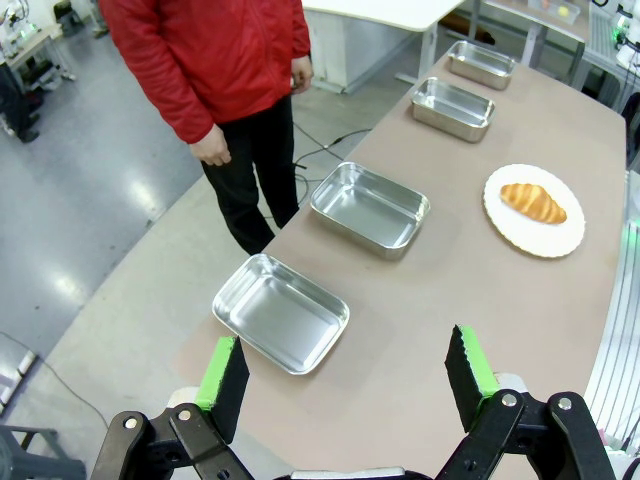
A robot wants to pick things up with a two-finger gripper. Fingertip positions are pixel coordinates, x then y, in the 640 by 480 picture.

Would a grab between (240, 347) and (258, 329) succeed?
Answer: Yes

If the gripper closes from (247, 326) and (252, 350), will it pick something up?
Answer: No

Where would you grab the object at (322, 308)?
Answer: [[274, 317], [314, 276]]

